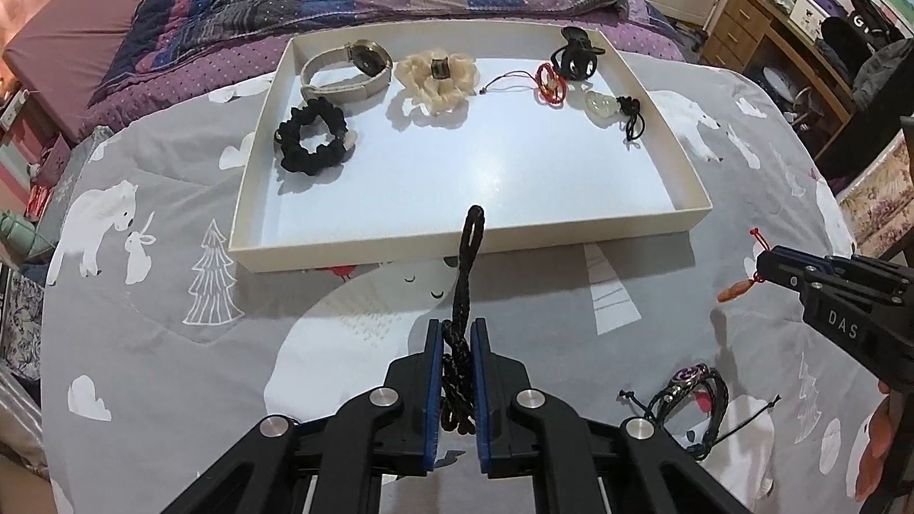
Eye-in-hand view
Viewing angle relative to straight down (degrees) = 25
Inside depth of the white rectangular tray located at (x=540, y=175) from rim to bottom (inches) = 1.2
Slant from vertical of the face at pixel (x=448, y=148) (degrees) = 89
